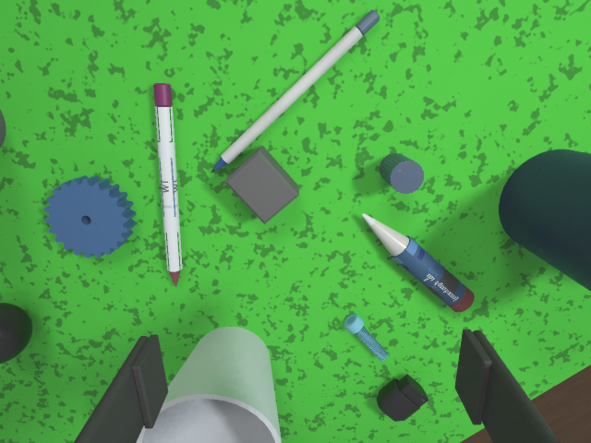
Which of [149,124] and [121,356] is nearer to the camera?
[149,124]

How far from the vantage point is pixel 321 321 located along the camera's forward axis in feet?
0.908

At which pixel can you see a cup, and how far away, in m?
(221, 377), 0.215 m

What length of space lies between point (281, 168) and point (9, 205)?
6.98 inches

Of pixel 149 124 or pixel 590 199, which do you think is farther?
pixel 149 124

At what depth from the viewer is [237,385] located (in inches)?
8.33

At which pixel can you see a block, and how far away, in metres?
(263, 185), 0.218 metres

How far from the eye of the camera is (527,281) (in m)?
0.267

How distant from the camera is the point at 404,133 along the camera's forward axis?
0.777 feet

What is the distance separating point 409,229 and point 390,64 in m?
0.103

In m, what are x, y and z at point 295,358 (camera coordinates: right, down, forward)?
(0.000, 0.101, 0.286)

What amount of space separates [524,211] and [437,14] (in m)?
0.122

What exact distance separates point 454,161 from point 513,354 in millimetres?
155

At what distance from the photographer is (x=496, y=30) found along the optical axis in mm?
220

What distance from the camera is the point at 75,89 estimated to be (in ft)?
0.752

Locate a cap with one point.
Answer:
[402, 173]

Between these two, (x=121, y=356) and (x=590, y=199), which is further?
(x=121, y=356)

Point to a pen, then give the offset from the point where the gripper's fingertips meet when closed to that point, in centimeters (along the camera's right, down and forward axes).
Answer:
(298, 88), offset (-0.2, -11.8, 10.5)

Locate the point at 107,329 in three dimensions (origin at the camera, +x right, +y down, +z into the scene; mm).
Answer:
(-135, 78, 279)

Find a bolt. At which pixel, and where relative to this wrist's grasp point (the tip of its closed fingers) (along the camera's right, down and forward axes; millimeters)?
[365,336], offset (44, 38, 152)

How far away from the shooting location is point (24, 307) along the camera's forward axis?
27.3cm

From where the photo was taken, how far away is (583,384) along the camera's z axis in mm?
1385

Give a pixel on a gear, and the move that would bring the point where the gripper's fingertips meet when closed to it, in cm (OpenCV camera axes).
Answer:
(90, 216), offset (-13.0, -4.5, 12.1)
